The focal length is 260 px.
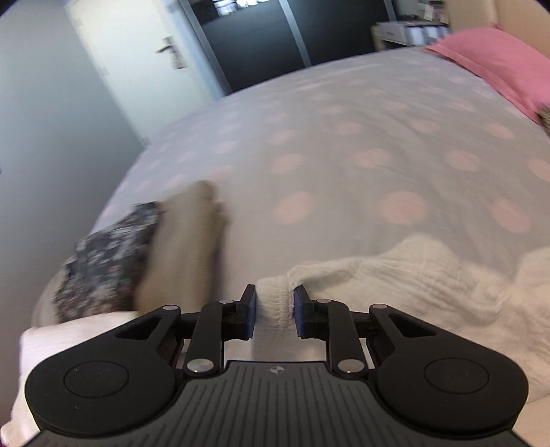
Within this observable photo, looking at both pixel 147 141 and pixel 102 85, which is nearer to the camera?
pixel 102 85

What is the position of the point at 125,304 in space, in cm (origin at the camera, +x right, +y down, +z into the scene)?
(-18.7, 9.0, 26.4)

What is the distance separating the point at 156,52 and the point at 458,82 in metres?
1.924

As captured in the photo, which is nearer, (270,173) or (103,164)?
(270,173)

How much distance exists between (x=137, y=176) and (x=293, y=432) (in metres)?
0.910

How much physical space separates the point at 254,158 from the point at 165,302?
378 mm

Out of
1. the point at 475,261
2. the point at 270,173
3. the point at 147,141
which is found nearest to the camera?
the point at 475,261

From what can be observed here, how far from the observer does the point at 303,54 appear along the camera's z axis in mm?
1626

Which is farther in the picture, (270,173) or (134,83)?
(134,83)

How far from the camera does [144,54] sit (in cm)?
140.0

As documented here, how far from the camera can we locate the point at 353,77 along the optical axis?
76.7 cm

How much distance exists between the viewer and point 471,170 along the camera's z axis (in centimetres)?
33.1

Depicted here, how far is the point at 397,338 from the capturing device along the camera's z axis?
69mm

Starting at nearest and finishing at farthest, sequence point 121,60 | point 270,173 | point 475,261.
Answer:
1. point 475,261
2. point 270,173
3. point 121,60

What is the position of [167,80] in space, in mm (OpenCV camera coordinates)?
(-854, -1152, 1603)

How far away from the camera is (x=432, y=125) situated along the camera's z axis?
1.451 feet

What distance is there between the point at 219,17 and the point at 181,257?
1.927 meters

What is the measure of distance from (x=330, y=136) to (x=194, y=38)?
1666mm

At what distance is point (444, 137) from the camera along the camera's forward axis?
1.336 feet

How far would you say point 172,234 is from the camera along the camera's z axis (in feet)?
1.156

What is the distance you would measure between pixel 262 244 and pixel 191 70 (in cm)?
183.8

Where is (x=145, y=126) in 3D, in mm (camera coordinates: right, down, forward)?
(-1111, -865, 1812)

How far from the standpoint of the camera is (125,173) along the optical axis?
1.665 metres
